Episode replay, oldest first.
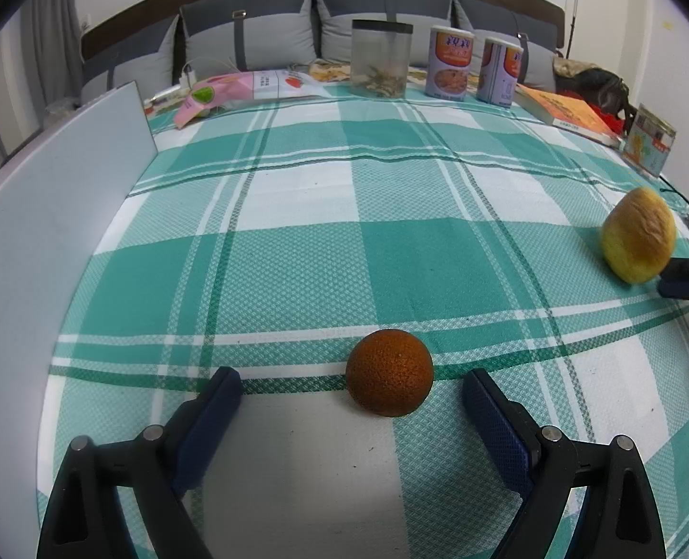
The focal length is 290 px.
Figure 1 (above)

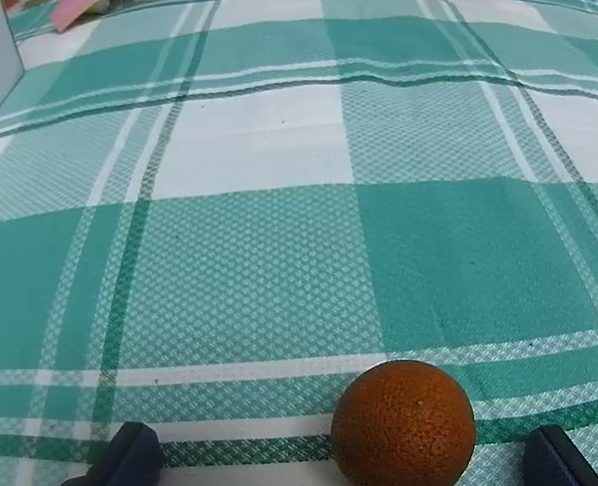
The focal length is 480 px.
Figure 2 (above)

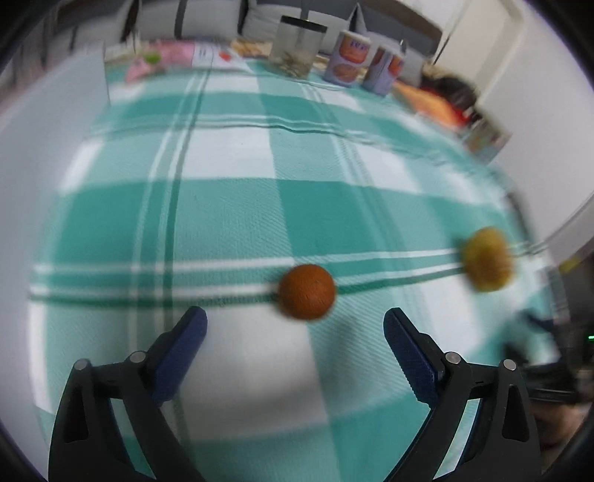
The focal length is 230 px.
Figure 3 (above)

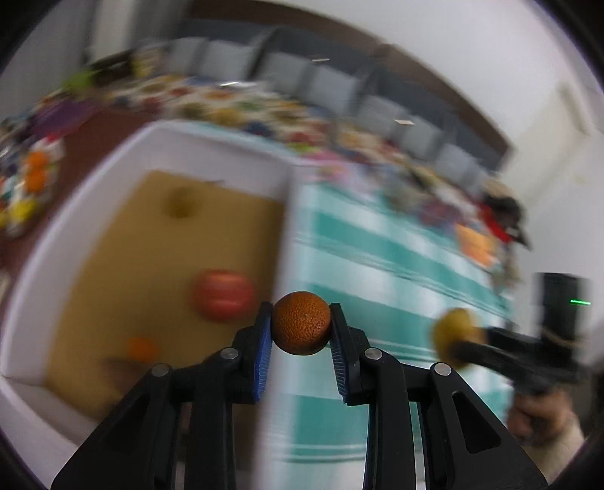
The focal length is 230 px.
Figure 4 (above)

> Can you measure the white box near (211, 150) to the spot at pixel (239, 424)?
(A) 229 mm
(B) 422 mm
B
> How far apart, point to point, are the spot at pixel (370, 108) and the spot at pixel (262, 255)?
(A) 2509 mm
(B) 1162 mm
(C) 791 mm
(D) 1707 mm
B
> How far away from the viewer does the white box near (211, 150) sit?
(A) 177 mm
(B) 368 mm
B
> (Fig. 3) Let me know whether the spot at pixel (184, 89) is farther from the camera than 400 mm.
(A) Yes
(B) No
B
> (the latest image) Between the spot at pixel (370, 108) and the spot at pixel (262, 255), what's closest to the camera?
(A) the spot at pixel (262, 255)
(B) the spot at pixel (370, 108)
A
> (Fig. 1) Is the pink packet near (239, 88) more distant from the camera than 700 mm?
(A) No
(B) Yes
A
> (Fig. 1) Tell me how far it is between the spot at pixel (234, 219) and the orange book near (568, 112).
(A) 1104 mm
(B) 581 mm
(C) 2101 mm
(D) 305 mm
B
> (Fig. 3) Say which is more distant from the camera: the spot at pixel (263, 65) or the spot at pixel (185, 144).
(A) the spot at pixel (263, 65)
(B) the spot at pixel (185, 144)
A
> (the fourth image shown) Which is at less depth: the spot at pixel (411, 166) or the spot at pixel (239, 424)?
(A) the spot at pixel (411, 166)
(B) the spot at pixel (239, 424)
B
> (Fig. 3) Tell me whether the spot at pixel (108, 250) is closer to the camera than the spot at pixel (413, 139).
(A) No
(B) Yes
B
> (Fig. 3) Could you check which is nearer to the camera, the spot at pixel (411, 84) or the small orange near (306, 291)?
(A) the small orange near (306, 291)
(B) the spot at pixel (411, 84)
A
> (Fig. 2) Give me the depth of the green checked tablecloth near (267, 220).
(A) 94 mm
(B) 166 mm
B
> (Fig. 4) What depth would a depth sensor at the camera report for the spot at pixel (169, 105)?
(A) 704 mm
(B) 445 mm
A
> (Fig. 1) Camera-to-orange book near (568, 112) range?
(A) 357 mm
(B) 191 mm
A
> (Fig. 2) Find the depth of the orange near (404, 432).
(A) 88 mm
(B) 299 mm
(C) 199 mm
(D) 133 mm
A
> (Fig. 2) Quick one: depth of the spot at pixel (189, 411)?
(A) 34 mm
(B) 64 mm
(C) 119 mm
C
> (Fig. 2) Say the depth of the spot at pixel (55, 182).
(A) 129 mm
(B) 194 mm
B
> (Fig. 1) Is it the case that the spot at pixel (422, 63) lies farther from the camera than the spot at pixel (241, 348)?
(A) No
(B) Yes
B
